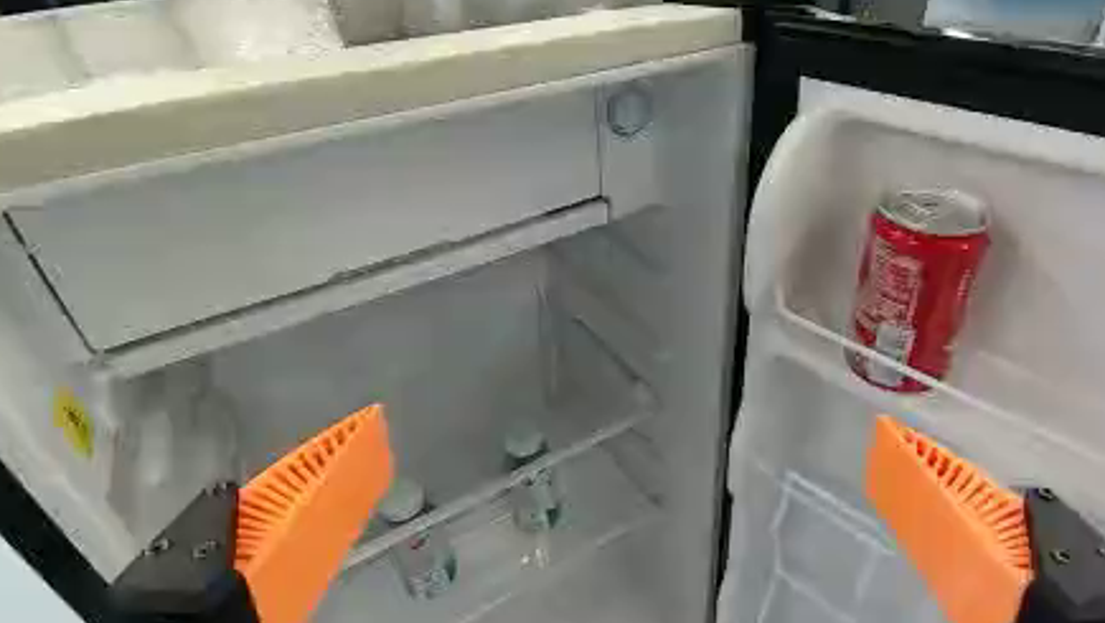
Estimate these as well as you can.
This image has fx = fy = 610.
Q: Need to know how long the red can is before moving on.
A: Around 0.107 m
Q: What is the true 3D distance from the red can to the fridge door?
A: Around 0.081 m
